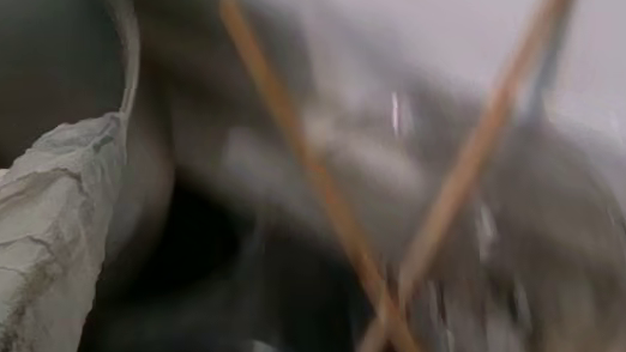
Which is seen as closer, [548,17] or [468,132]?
[548,17]

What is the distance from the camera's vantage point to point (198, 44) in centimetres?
47.9

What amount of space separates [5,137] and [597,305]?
338mm

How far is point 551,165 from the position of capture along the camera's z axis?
0.388 m

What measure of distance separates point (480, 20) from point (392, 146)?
98mm

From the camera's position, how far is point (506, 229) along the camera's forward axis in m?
0.420

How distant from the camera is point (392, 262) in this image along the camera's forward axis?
42.0cm

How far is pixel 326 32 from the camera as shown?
0.420 metres

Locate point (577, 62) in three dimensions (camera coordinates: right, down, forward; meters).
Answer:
(0.116, -0.049, 0.338)

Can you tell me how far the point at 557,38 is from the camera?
0.334 meters

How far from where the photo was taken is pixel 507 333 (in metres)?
0.411

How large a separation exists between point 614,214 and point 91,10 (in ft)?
0.991

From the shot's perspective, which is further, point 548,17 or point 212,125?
point 212,125

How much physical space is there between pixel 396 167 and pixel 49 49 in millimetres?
207

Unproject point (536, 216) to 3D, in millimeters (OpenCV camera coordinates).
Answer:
(117, 21, 405)

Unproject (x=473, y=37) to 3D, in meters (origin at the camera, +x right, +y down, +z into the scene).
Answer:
(0.075, -0.064, 0.362)

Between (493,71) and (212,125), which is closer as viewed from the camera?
(493,71)

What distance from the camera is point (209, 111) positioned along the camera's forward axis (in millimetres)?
493

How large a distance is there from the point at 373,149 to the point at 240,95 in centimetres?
9.7

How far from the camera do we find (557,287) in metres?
0.412

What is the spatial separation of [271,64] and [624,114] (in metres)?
0.208
